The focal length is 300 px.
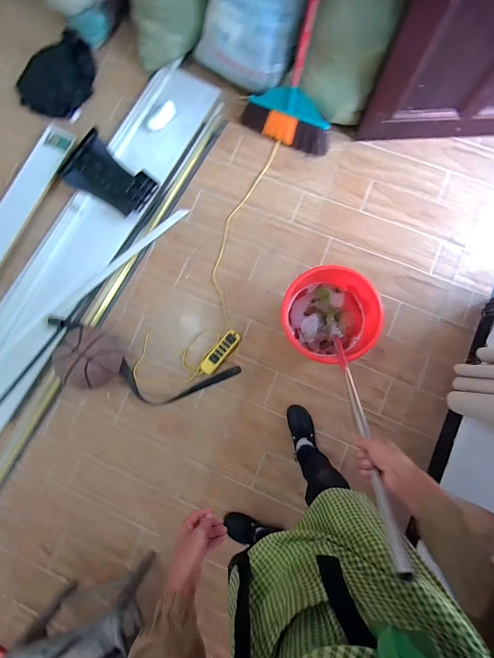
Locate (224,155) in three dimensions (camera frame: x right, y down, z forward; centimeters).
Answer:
(-10.3, -78.2, 135.6)

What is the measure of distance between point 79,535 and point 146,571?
30.7 centimetres

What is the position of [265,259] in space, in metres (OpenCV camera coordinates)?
(0.077, -0.291, 1.257)

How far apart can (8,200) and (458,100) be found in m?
1.896

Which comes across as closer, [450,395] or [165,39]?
[450,395]

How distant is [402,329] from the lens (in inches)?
47.24

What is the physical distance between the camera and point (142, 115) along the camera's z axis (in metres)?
1.393

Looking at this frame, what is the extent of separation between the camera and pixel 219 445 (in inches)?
46.81

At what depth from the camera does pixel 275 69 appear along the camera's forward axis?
1.231 metres

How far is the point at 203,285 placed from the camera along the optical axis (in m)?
1.248

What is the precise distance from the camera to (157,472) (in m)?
1.181

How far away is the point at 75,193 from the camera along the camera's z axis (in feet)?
4.388

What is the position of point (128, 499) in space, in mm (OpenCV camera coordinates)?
(-462, 664, 1172)

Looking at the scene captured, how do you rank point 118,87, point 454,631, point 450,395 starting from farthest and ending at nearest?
point 118,87 > point 450,395 > point 454,631

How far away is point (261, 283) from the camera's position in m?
1.249

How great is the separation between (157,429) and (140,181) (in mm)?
1037

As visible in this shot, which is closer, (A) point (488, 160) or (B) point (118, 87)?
(A) point (488, 160)

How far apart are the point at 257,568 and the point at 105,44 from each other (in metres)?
2.221

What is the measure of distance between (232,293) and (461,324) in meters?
0.919

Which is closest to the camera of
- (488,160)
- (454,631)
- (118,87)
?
(454,631)

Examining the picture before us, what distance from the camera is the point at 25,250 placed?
133.3 centimetres

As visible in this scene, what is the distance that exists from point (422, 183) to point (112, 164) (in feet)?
4.358

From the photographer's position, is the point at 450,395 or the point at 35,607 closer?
the point at 450,395
